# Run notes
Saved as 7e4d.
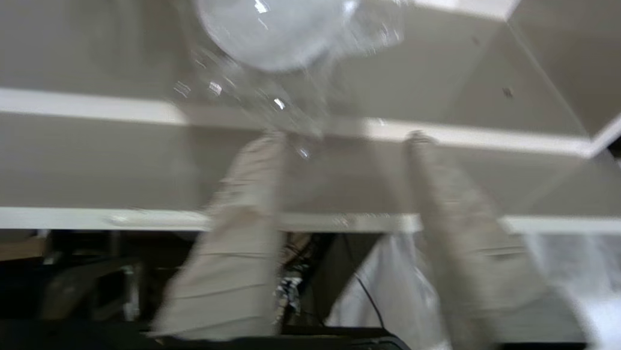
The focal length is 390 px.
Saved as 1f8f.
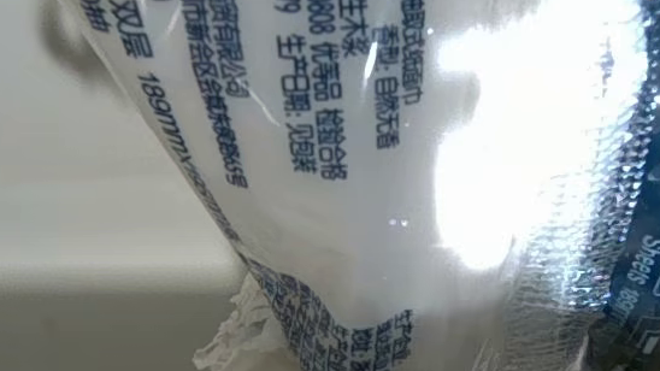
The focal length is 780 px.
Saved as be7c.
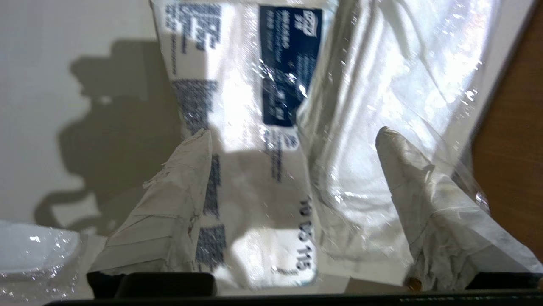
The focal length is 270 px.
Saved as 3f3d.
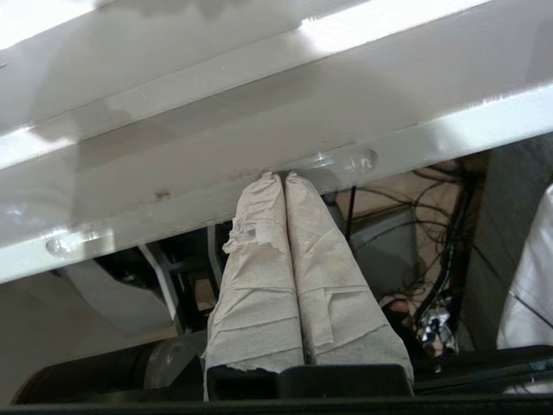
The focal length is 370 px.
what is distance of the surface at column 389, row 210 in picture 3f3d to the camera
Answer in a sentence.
It's about 0.992 m away.
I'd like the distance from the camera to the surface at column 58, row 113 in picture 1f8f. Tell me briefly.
About 0.406 m.
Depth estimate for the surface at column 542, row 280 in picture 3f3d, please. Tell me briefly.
Roughly 0.647 m.
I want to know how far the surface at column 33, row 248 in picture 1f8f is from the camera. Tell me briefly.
About 0.445 m from the camera.
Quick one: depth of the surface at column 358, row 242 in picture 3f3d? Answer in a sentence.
The surface at column 358, row 242 in picture 3f3d sits about 1.004 m away.
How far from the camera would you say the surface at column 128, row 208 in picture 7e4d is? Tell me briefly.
Approximately 0.174 m.
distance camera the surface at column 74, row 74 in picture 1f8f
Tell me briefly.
0.395 m from the camera.
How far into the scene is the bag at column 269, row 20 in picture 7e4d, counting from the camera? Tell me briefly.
Approximately 0.181 m.
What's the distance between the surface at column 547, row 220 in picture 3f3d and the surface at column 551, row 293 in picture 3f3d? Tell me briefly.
About 0.143 m, straight-line.
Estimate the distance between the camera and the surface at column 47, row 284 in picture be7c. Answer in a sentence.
The camera is 0.367 m from the surface at column 47, row 284 in picture be7c.
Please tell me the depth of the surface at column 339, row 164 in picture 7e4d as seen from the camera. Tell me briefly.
Around 0.213 m.
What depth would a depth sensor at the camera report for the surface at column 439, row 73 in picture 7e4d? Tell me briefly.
0.275 m, roughly.
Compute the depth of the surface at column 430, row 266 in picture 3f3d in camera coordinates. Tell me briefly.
Depth: 1.146 m.
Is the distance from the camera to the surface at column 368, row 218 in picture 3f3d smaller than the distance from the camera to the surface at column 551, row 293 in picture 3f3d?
No
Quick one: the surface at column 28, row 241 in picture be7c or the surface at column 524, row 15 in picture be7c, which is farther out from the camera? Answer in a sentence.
The surface at column 28, row 241 in picture be7c is further away.
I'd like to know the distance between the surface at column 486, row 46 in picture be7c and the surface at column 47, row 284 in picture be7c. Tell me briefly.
Looks like 0.591 m.
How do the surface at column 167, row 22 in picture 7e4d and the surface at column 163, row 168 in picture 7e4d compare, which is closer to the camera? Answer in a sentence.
I'd say the surface at column 163, row 168 in picture 7e4d.
